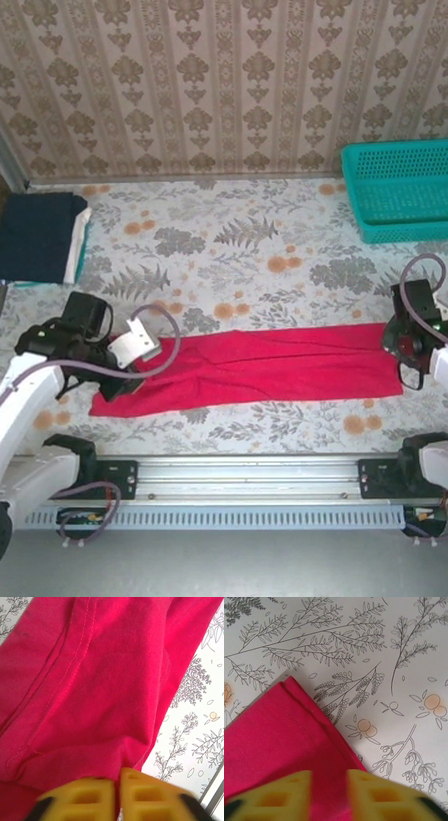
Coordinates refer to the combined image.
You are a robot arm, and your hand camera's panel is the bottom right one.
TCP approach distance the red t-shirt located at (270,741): 6.1 cm
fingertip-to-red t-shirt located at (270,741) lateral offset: left 5.0 cm
